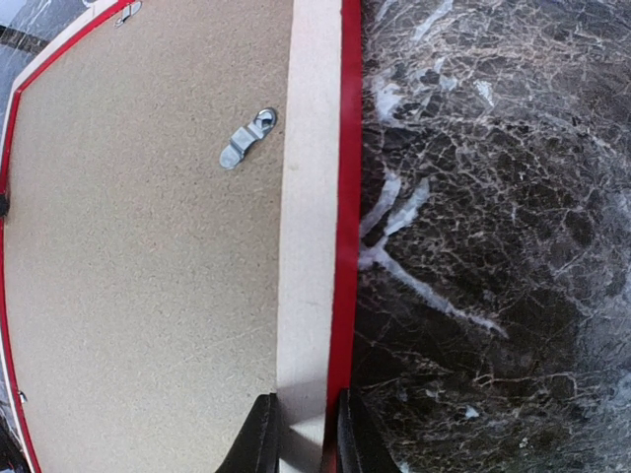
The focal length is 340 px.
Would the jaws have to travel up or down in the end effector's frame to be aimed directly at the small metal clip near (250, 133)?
Up.

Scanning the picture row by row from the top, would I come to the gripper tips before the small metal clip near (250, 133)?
No.

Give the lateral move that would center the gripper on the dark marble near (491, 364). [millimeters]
53 mm right.

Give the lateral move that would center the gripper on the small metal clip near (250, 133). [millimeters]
19 mm left.

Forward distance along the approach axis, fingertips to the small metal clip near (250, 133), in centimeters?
~4.9 cm.

